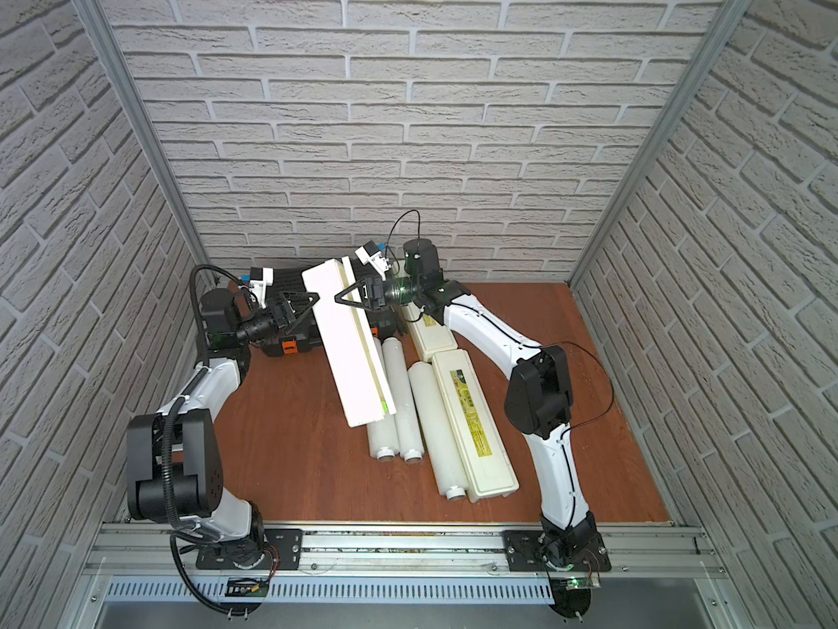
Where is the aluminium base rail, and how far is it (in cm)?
(357, 553), 76.9 cm
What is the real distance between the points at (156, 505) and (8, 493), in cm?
33.1
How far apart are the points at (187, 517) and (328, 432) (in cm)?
44.0
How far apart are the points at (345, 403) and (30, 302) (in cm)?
55.1
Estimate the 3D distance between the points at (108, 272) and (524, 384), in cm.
82.1
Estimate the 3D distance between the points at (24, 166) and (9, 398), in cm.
35.5
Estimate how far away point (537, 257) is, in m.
1.207
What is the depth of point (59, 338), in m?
0.659
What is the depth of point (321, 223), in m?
1.110
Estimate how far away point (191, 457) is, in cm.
45.4
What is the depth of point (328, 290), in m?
0.781
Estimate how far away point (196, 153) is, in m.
0.950
